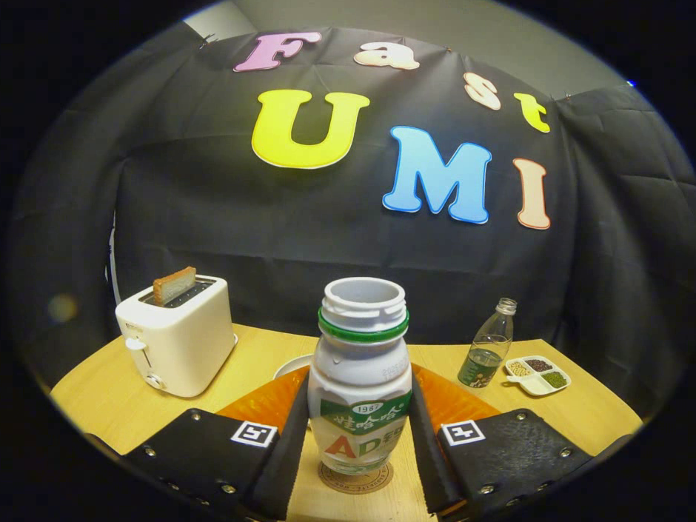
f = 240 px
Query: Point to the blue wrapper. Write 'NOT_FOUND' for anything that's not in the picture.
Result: NOT_FOUND
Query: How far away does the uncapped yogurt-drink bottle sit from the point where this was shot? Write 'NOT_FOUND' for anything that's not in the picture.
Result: Approximately 93 mm.
